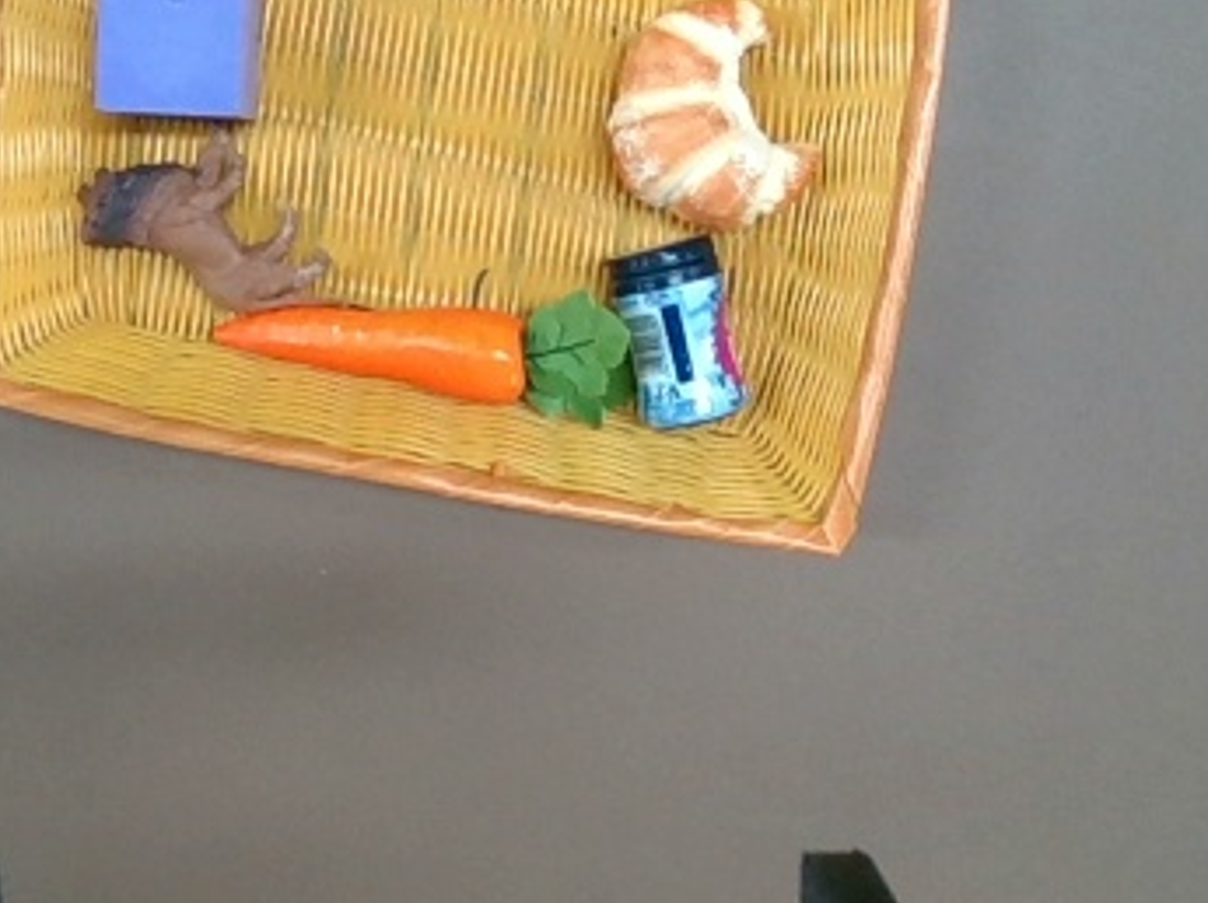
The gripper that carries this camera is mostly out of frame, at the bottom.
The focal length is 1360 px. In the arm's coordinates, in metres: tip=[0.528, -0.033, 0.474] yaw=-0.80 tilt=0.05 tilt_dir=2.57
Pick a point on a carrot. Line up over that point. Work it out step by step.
Carrot: at (456, 351)
Spot straight below the gripper: (508, 393)
Error right in the picture ≈ -0.022 m
Error up in the picture ≈ 0.019 m
Picture right, in the arm's axes = (cos(yaw), sin(yaw)) = (cos(-0.80), sin(-0.80)) = (0.697, -0.717)
Picture up, in the arm's axes = (-sin(yaw), cos(yaw)) = (0.717, 0.697)
Move = error right · picture right + error up · picture up = -0.022 · (0.697, -0.717) + 0.019 · (0.717, 0.697) = (-0.002, 0.029) m
New position = tip + move = (0.528, -0.033) + (-0.002, 0.029) = (0.526, -0.004) m
Distance to move = √((-0.002)² + 0.029²) = 0.029 m
Lined up before moving (within 0.02 m)? 0.029 ≥ 0.02, so no
